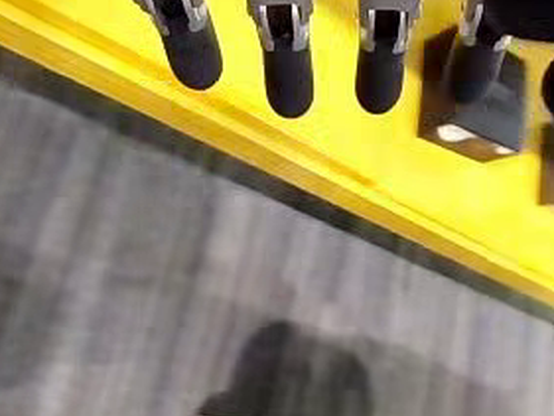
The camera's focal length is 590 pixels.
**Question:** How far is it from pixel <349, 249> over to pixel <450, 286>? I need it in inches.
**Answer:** 7.1 inches.

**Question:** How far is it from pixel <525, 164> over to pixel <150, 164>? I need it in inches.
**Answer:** 15.8 inches.

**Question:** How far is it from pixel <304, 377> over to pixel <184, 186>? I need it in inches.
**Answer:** 10.2 inches.

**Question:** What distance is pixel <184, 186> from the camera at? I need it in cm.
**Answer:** 67.6 centimeters.

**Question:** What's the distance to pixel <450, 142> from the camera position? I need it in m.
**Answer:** 0.567 meters.

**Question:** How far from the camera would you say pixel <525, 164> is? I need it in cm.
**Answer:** 61.8 centimeters.

